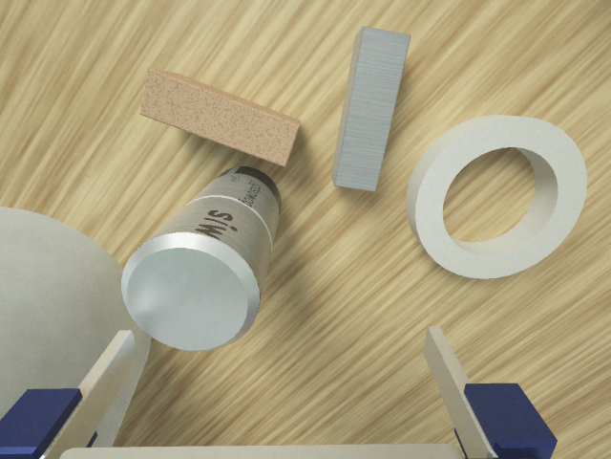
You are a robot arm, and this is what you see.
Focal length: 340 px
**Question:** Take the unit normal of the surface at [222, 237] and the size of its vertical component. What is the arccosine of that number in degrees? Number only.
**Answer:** 89

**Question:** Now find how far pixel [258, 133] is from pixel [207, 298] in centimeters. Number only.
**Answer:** 10

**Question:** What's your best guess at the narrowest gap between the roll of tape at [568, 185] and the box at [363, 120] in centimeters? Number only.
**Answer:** 3

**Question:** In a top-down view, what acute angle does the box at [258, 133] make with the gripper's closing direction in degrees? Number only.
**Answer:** 21

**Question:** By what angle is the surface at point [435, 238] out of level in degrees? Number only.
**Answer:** 0

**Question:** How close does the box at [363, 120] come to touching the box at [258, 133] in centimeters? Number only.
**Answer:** 3

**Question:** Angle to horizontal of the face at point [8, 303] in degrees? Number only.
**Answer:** 83

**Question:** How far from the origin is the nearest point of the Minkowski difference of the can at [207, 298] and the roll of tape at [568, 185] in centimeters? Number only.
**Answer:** 9

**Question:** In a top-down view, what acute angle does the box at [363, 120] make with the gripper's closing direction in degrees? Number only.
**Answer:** 81

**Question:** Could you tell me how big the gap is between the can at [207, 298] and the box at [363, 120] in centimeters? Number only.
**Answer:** 4

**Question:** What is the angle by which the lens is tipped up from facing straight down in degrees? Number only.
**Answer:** 21

